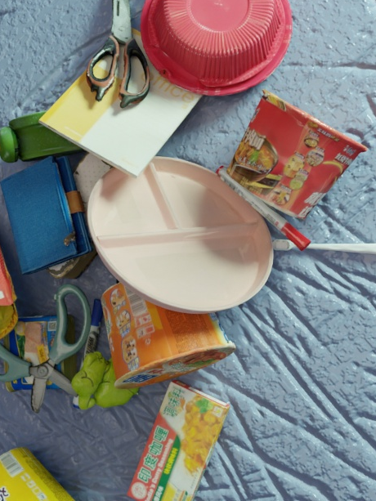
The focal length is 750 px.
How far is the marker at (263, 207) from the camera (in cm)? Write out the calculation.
Edges: (218, 168), (307, 247)
True size across the view ~ 14.7 cm
Size in pixels = sqrt((307 - 218)**2 + (247 - 168)**2) = 119 px
Depth = focal length * true size / size in pixels = 750 * 14.7 / 119 = 92.6 cm
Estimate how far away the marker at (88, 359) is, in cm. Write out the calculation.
Edges: (101, 303), (73, 403)
True size across the view ~ 13.8 cm
Size in pixels = sqrt((101 - 73)**2 + (403 - 303)**2) = 104 px
Depth = focal length * true size / size in pixels = 750 * 13.8 / 104 = 99.5 cm
